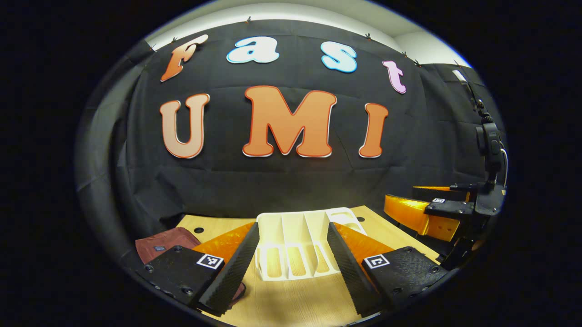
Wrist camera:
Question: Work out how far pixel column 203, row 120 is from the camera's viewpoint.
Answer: 48.0 cm

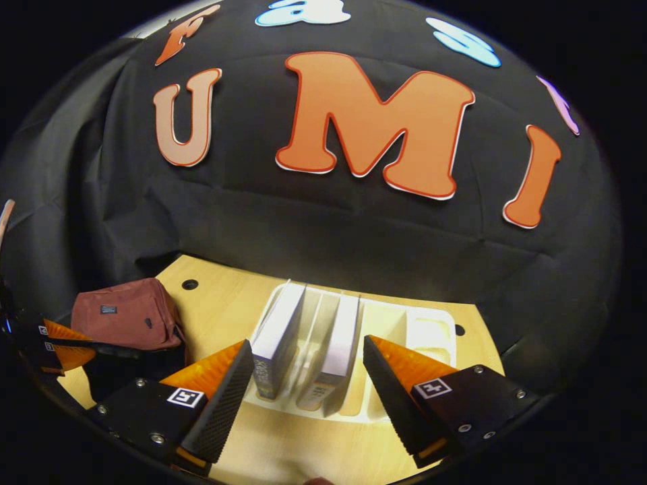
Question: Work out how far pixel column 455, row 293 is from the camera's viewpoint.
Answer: 58.9 cm

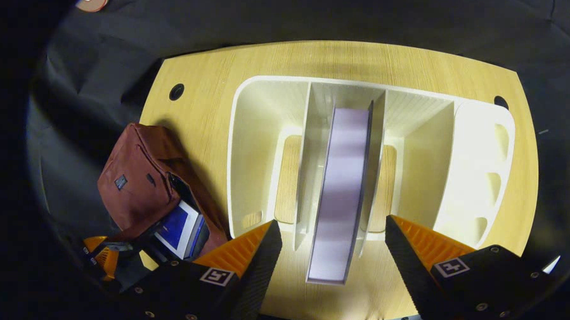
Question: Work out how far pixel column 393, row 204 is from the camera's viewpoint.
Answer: 32.4 cm

